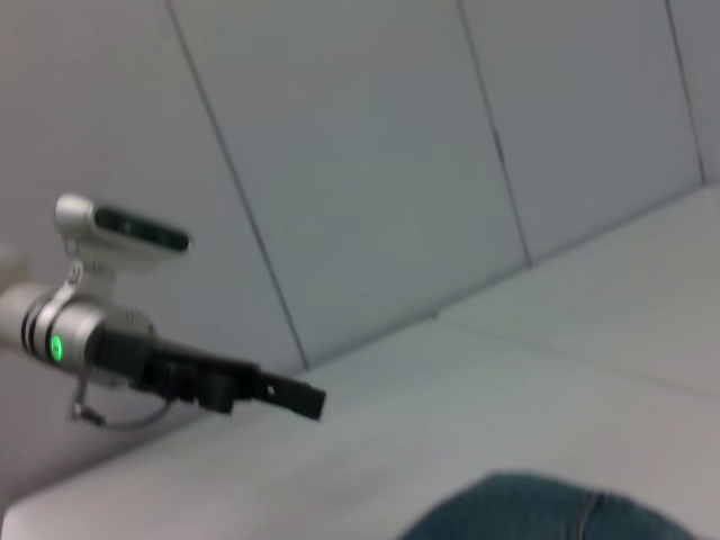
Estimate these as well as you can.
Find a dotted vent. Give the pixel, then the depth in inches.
Not visible.
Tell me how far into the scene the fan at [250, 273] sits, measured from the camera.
Not in this picture.
Point to the pale panelled wall, then give the depth in inches.
[371, 147], 36.3 inches
